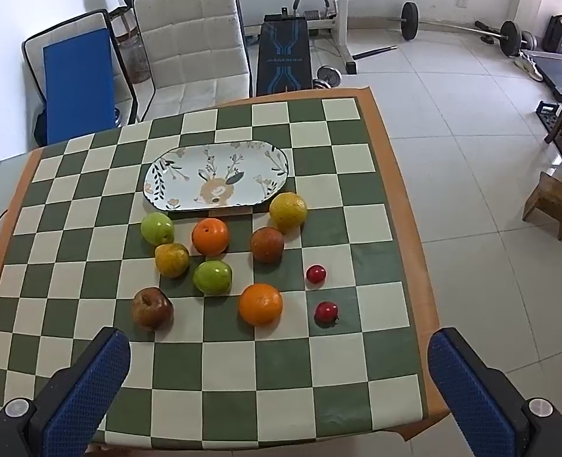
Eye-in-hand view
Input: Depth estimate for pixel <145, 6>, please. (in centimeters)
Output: Close to 107.3cm.
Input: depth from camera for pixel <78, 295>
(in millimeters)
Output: Close to 564mm.
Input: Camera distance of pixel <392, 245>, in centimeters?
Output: I'd say 57.7cm.
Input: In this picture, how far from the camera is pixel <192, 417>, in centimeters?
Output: The depth is 45.4cm.
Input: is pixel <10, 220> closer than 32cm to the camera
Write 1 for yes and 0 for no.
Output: 0
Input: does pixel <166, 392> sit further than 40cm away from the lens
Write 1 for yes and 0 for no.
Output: 1
